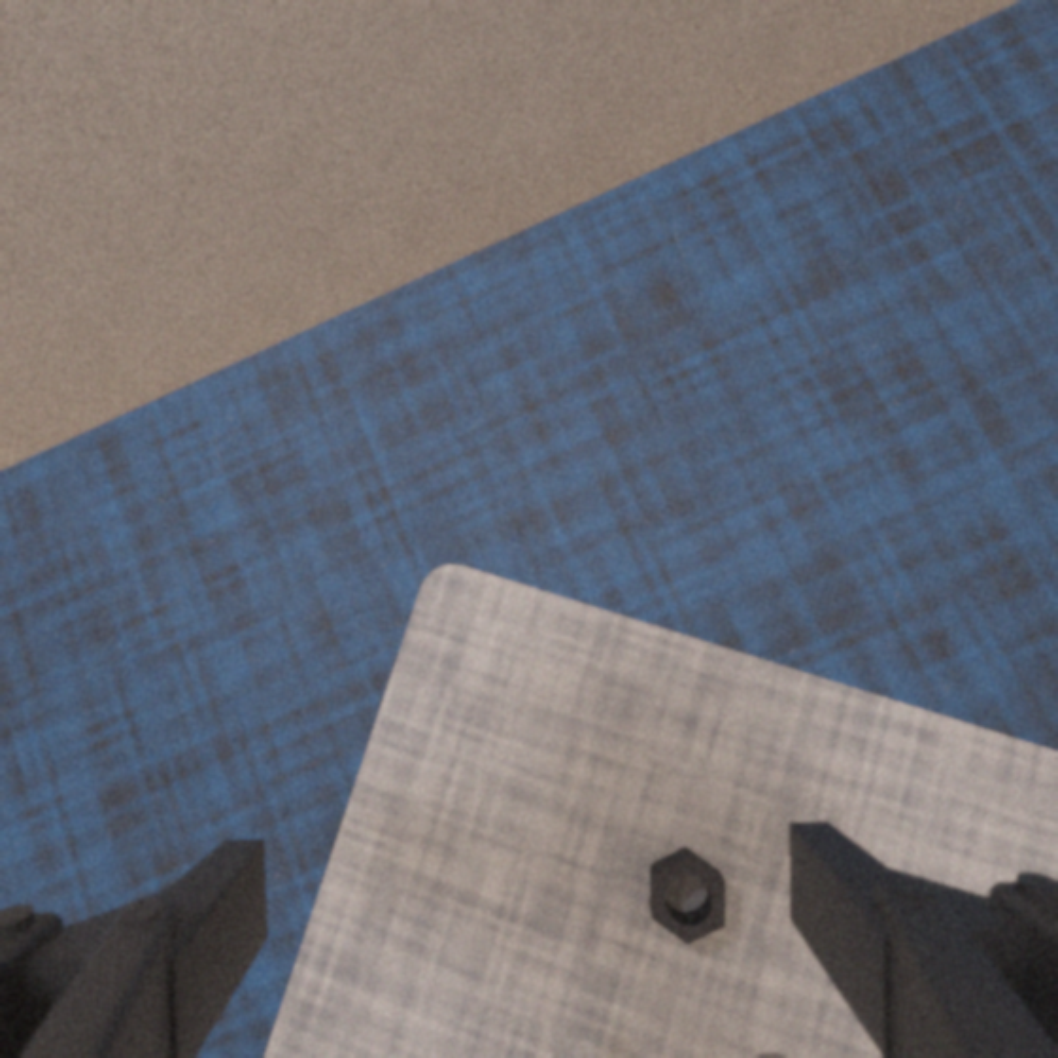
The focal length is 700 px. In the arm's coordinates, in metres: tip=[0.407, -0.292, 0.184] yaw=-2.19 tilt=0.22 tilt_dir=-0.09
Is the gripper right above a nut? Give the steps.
Nut: pixel (686, 919)
Spot straight below the gripper: (563, 763)
Error right in the image ≈ 0.033 m
Error up in the image ≈ -0.040 m
Image right, in the arm's axes = (cos(yaw), sin(yaw)) = (cos(-2.19), sin(-2.19)) = (-0.580, -0.814)
Image up, in the arm's axes = (-sin(yaw), cos(yaw)) = (0.814, -0.580)
Move = error right · image right + error up · image up = 0.033 · (-0.580, -0.814) + (-0.040) · (0.814, -0.580) = (-0.052, -0.004) m
Goal = tip + move = (0.407, -0.292) + (-0.052, -0.004) = (0.355, -0.296) m
Distance to move = √((-0.052)² + (-0.004)²) = 0.052 m
Lined up (within 0.02 m)? 0.052 ≥ 0.02, so no
